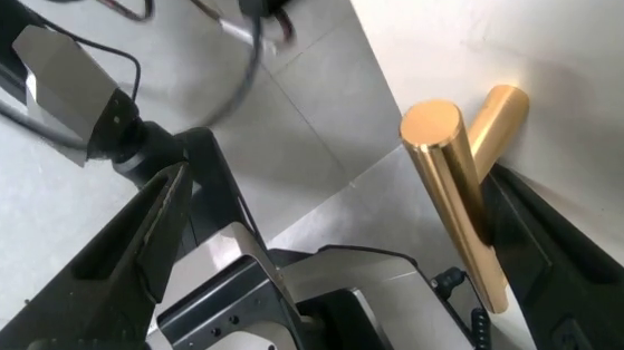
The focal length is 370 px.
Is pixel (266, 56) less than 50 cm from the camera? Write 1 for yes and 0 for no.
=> 0
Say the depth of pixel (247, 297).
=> ~44.8 cm
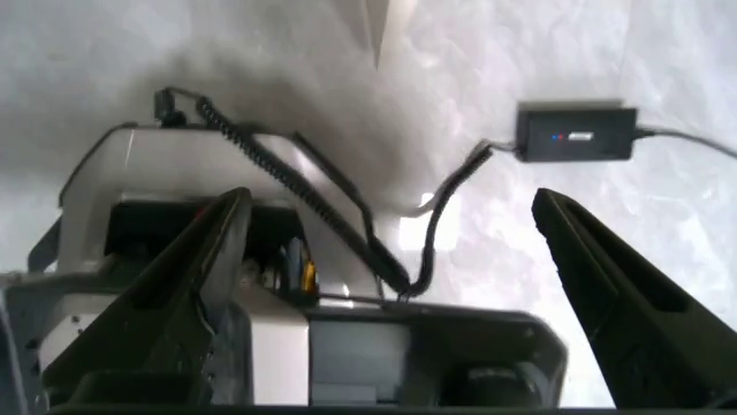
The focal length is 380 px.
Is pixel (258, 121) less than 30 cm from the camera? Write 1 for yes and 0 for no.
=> 0
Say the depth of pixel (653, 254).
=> ~82.8 cm
